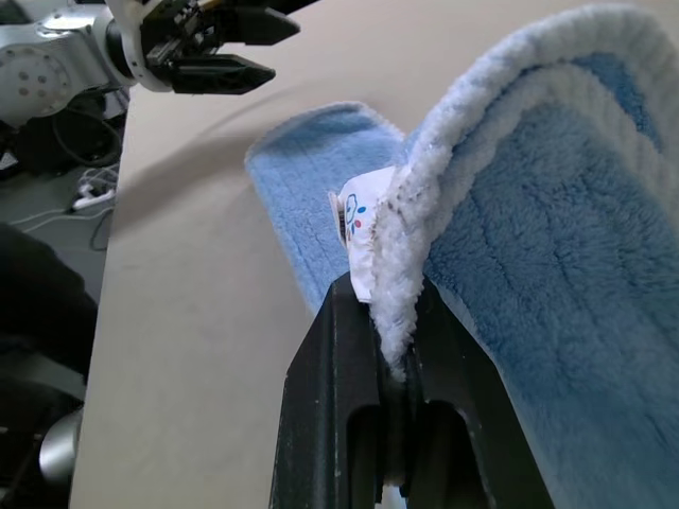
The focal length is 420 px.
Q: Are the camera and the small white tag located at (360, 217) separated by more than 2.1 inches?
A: yes
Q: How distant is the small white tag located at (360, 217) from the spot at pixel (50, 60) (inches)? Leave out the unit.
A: 13.2
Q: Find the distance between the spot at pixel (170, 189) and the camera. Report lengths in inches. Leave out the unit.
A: 13.4
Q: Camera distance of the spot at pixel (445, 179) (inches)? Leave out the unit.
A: 2.6
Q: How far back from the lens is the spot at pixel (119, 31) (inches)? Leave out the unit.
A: 11.6
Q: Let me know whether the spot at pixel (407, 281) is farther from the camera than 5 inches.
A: no
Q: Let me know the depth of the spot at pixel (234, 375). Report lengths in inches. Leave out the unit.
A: 8.0
